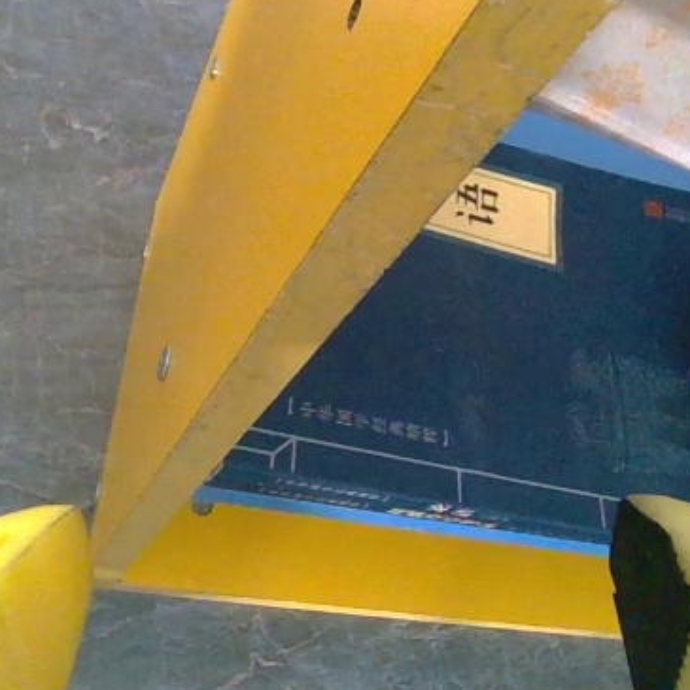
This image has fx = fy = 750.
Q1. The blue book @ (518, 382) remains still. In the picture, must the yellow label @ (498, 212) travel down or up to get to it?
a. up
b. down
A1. b

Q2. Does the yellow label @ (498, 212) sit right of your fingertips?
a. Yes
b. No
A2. a

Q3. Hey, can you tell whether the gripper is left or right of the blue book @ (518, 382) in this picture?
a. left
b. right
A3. a

